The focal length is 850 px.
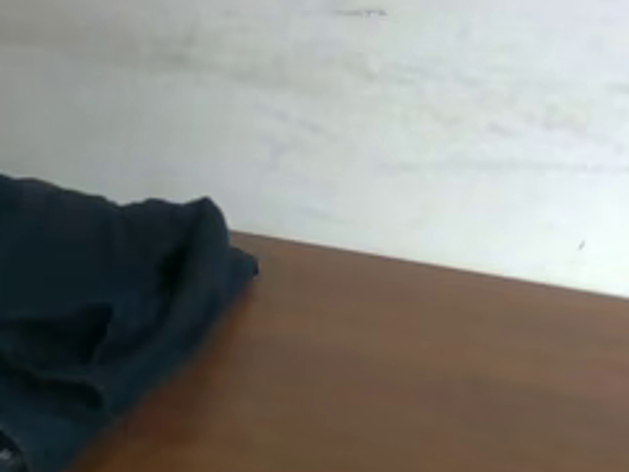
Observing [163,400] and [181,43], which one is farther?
[181,43]

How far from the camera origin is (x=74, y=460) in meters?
0.377

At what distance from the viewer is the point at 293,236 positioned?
0.642 metres

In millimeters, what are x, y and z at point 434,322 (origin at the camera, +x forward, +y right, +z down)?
(551, 76, 56)

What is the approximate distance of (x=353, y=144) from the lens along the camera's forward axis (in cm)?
61.3

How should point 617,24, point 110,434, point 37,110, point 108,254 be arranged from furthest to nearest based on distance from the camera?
point 37,110 > point 617,24 > point 108,254 > point 110,434

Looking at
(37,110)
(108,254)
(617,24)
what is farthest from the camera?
(37,110)

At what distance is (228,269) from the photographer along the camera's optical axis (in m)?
0.493

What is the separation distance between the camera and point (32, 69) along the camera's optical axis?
2.032 ft

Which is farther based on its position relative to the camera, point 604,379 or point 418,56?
point 418,56

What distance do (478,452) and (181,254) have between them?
19.5 centimetres

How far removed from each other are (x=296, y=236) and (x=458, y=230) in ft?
0.389

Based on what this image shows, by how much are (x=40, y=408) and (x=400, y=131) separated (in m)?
0.345

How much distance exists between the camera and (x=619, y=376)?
520 mm

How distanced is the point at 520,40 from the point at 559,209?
0.398 ft

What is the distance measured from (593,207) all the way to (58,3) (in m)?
0.401

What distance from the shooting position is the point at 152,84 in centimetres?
61.4

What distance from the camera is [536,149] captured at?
600mm

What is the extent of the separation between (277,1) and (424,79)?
11.1 centimetres

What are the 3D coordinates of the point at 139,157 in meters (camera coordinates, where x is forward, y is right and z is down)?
(0.634, -0.131, -0.058)

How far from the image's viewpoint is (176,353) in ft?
1.404

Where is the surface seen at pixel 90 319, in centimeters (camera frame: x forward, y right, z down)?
(39.2, -10.6, 4.0)
